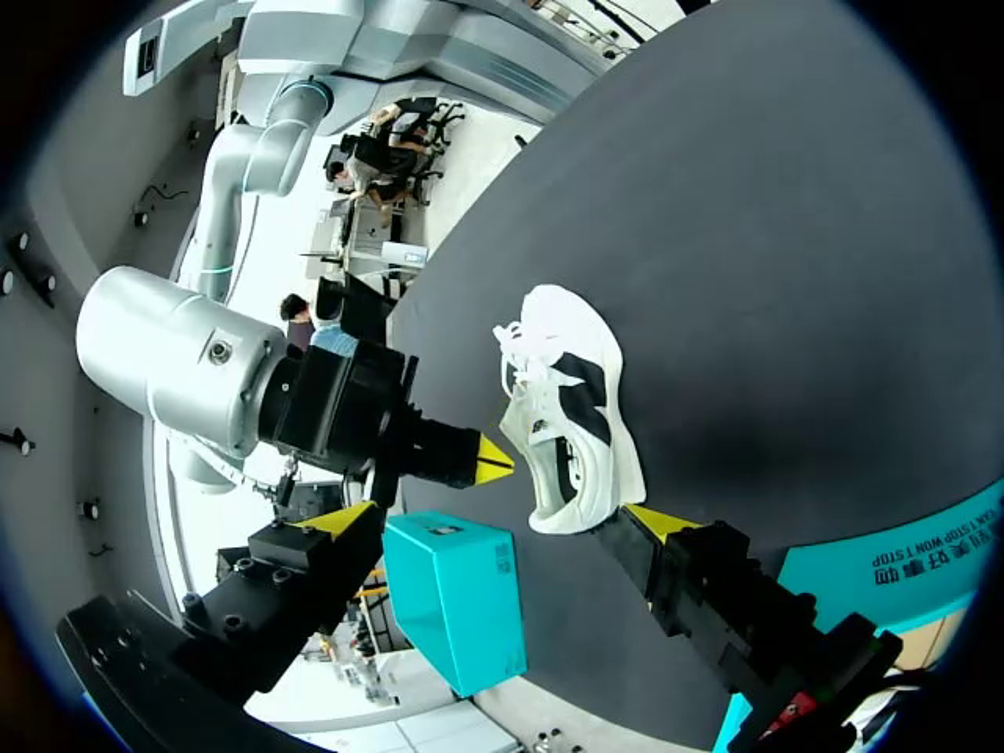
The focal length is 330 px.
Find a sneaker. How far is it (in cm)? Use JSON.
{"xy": [562, 422], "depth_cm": 30.3}
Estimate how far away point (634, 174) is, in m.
0.321
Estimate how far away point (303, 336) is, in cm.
273.0
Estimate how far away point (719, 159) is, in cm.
22.7
